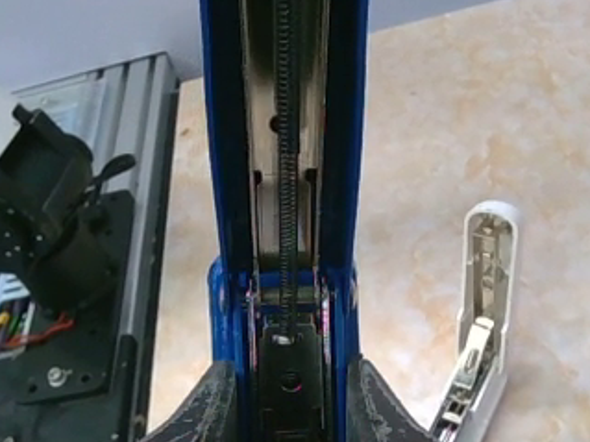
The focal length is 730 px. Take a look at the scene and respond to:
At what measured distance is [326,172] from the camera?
5.15 inches

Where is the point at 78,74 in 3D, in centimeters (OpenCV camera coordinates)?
(-23.1, -15.5, 79.6)

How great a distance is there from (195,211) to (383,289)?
0.187 meters

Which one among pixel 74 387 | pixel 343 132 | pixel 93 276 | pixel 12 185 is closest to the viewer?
pixel 343 132

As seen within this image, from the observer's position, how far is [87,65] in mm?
790

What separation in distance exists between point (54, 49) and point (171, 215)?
0.282 m

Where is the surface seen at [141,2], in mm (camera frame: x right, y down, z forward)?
(-152, -215, 741)

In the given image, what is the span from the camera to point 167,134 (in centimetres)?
70.9

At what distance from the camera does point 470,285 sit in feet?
1.282

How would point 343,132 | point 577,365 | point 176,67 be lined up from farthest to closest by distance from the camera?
point 176,67
point 577,365
point 343,132

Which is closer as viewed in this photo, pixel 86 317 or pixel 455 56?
pixel 86 317

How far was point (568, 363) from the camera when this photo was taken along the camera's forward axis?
419 millimetres

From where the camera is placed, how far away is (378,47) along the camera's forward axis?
68.9 centimetres

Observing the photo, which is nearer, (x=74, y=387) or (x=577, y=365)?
(x=577, y=365)

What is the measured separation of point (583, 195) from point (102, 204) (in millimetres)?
385

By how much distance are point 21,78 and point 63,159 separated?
363mm

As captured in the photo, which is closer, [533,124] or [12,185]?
[12,185]

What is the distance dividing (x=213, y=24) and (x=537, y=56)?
557mm

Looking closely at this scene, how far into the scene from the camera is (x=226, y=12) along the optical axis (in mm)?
117

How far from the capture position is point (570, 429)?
0.391m

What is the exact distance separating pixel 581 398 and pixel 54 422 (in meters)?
0.340

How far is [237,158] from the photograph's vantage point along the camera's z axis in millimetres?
129

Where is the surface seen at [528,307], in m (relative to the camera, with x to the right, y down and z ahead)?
(0.148, 0.055, 0.452)
